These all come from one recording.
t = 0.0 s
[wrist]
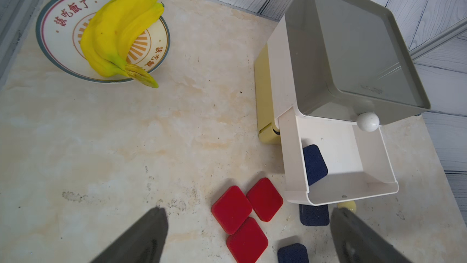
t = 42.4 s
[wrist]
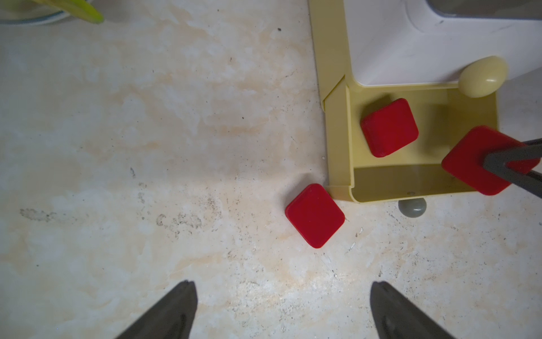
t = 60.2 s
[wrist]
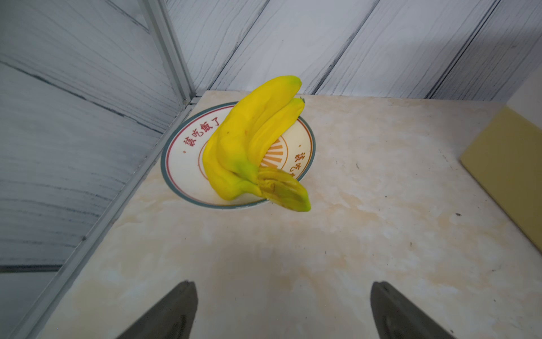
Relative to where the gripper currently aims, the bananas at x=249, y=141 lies 3.1 cm to the left and 2.8 cm up.
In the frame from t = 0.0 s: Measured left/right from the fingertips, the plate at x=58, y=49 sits 30.7 cm to the left.
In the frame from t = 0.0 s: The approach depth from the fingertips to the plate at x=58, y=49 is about 24.9 cm.
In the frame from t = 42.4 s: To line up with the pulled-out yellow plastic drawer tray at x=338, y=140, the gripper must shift right.
